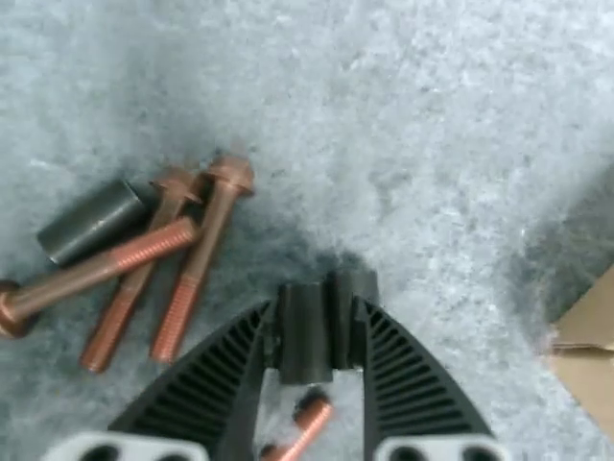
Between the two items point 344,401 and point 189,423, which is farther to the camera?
point 344,401

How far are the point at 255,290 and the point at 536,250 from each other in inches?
4.31

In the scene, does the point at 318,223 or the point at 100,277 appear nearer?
the point at 100,277

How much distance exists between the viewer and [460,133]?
0.587ft

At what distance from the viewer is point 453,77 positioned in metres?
0.18

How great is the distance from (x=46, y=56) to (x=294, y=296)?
0.13m

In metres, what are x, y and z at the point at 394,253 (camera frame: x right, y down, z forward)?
(0.029, 0.008, 0.163)

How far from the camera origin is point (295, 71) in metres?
0.18

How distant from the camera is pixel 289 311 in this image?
135 millimetres

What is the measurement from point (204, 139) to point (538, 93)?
0.14m

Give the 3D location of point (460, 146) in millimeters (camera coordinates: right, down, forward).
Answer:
(59, -35, 177)

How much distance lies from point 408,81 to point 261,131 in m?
0.07

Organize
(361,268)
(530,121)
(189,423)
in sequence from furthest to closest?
(530,121)
(361,268)
(189,423)

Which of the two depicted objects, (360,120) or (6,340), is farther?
(360,120)

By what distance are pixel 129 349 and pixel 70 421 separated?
0.089ft

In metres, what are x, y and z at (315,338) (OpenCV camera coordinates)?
(-0.001, 0.033, 0.132)

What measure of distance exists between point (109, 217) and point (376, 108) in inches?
4.28

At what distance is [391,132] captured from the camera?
175mm

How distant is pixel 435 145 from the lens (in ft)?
0.58

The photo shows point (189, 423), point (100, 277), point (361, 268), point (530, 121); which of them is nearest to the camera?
point (189, 423)

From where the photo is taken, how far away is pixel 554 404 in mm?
156

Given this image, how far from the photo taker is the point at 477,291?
16.2cm

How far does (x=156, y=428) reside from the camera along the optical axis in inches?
3.08
